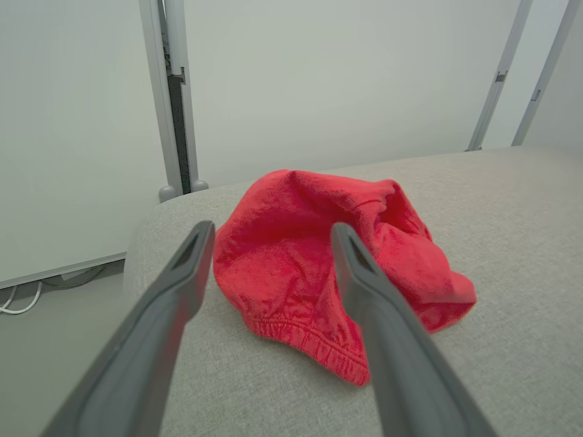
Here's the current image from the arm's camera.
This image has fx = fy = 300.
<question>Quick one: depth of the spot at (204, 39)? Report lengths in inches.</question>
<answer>22.4 inches.</answer>
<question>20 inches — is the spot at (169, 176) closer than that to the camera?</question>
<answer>No.</answer>
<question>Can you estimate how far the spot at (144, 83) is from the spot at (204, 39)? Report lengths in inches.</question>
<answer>5.8 inches.</answer>
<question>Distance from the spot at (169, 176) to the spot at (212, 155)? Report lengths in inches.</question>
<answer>4.4 inches.</answer>
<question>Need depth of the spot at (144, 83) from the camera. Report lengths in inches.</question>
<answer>22.1 inches.</answer>
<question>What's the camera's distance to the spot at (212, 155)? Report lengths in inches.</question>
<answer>27.8 inches.</answer>
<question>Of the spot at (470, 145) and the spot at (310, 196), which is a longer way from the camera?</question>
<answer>The spot at (470, 145).</answer>
